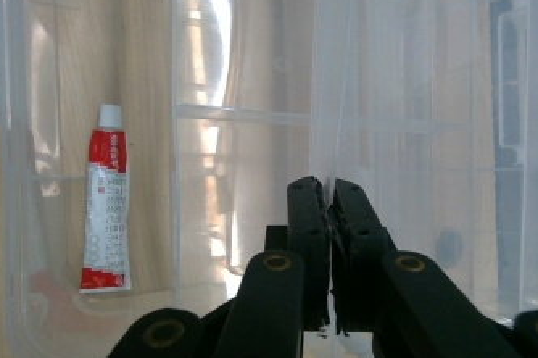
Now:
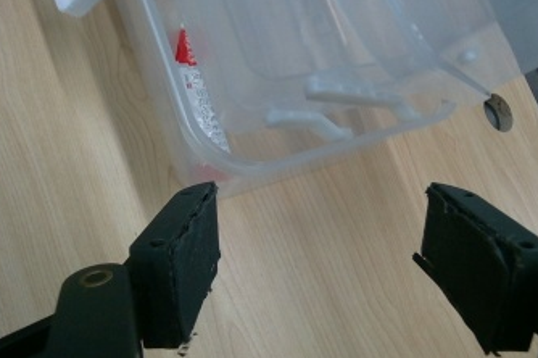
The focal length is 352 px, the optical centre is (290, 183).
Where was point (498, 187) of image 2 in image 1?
hidden
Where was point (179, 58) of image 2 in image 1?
[98, 158]
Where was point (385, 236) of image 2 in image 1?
out of view
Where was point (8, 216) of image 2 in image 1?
out of view
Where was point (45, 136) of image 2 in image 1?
out of view
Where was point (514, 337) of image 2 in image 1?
on the gripper
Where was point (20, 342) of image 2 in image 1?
on the gripper
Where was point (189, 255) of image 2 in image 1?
on the gripper
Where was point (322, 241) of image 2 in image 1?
hidden
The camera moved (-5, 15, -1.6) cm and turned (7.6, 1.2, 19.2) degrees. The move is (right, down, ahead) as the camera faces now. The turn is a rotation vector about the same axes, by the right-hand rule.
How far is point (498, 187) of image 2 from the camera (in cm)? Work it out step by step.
Match in image 1: hidden, so can't triangulate
Estimated depth ≈ 38.4 cm
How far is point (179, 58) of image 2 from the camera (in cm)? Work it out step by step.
Match in image 1: (98, 158)
Lens distortion: small
Without the rotation = (98, 158) rotated by (-7.6, -1.2, -19.2) degrees = (97, 271)
Parallax in y = 271 - 58 = 213 px
Pixels from centre = 271 - 183 = 88 px
Depth = (focal length · move down - pixels from centre · move ahead) / parallax = (352 · 15 - 88 · (-1.6)) / 213 = (5280 - (-140.8)) / 213 = 5420.8 / 213 = 25.4 cm
